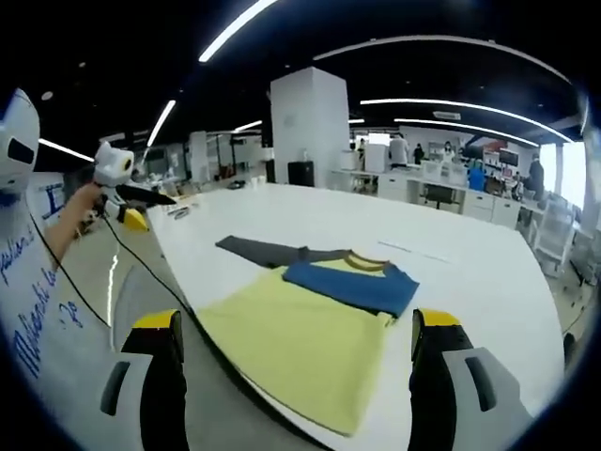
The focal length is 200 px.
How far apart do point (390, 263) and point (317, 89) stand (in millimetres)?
3142

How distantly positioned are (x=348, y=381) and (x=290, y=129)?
3.50m

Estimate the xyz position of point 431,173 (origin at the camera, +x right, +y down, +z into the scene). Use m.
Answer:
(1.647, -0.641, 1.965)

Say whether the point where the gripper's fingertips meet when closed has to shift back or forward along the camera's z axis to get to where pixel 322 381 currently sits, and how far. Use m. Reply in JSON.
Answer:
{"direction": "forward", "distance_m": 0.100}

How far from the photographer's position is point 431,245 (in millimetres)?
579

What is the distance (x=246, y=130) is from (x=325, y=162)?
4106mm

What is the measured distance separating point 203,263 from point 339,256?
0.42m

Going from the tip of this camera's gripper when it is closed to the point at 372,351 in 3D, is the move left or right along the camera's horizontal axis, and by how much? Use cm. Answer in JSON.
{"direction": "right", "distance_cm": 11.3}

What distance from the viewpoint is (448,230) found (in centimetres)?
67.5

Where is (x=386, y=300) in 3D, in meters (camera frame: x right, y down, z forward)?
(0.189, 0.157, 0.369)

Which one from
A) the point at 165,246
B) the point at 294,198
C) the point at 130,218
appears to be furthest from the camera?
the point at 294,198

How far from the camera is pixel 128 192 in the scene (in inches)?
11.39

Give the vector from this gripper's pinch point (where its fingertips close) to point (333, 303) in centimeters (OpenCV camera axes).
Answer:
(6.7, 10.9, 26.3)

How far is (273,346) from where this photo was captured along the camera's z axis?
0.30 meters

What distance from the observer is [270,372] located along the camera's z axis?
0.806ft

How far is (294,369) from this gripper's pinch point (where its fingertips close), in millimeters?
209

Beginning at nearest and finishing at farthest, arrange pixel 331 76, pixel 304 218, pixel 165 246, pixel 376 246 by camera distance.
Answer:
pixel 376 246 → pixel 165 246 → pixel 304 218 → pixel 331 76

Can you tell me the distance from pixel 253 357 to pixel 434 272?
1.622 feet

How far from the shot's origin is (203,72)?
2395mm

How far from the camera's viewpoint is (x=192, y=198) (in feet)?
4.78

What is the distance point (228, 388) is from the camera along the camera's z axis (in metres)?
0.23

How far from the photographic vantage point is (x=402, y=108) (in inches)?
191.25

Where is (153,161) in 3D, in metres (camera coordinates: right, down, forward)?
(-4.712, -2.131, 5.064)

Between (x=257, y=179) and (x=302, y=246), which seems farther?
(x=257, y=179)

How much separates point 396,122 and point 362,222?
6890 millimetres

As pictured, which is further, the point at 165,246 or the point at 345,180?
the point at 345,180

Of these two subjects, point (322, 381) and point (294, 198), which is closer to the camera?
point (322, 381)
